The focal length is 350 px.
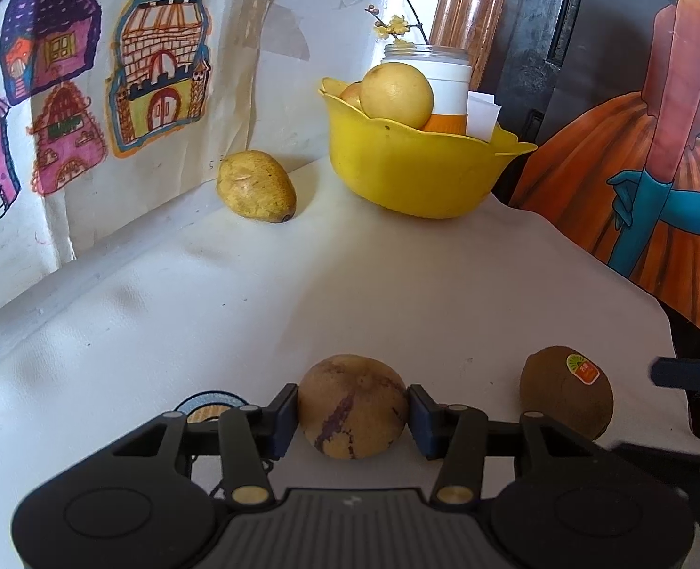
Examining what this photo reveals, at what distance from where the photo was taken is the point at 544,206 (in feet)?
1.96

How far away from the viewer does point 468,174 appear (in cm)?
27.3

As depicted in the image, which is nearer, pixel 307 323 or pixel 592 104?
pixel 307 323

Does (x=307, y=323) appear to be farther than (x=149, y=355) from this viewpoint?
Yes

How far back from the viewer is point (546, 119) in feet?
1.67

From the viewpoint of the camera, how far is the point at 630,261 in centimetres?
54.5

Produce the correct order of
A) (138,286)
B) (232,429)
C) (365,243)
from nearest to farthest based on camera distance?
(232,429), (138,286), (365,243)

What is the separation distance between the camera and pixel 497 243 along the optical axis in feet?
1.08

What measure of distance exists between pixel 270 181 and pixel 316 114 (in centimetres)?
13.9

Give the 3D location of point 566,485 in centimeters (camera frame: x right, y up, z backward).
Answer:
(4.4, -3.9, -5.2)

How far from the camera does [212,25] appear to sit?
7.01 inches

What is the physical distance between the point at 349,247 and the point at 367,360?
0.15 metres

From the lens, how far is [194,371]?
0.17m

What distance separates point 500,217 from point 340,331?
0.892 ft

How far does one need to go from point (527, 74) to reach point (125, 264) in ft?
2.14

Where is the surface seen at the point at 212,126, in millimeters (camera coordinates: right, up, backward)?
(-105, 122, -235)

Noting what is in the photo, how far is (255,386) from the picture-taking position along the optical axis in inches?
6.68

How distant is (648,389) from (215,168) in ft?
1.37

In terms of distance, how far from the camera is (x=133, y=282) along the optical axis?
20.4 cm

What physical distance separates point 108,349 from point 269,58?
259 millimetres

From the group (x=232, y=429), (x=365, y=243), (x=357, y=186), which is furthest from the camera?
(x=357, y=186)

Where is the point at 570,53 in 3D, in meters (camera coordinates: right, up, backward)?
(0.378, 0.411, -0.418)

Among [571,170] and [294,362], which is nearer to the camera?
[294,362]
